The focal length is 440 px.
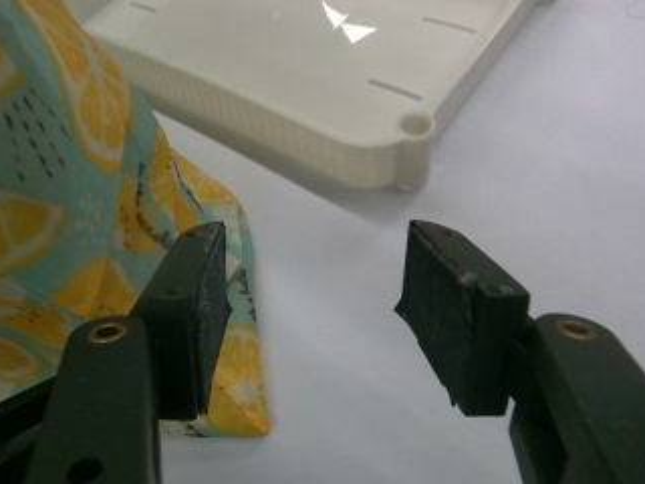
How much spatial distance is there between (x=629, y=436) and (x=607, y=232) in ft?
0.554

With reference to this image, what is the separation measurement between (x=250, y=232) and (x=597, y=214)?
0.159 meters

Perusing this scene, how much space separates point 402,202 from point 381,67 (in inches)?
3.82

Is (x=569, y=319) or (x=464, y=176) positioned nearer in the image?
(x=569, y=319)

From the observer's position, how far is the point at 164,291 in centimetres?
7.4

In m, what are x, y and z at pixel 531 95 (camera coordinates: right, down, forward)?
(0.111, -0.078, 0.242)

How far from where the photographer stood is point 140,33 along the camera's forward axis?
327 mm

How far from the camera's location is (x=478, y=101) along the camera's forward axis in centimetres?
24.5

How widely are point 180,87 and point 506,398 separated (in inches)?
9.56

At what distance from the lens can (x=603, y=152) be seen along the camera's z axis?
217mm

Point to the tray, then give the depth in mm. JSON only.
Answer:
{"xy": [299, 91], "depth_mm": 267}

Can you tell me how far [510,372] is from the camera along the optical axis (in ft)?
0.247

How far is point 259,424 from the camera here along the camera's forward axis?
168 millimetres

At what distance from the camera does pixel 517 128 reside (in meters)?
0.232

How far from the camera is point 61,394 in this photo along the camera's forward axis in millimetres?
54

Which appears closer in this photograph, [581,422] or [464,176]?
[581,422]

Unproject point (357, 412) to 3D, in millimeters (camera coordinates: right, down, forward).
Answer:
(14, 67, 173)

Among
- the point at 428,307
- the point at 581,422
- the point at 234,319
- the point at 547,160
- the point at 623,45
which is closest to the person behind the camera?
the point at 581,422
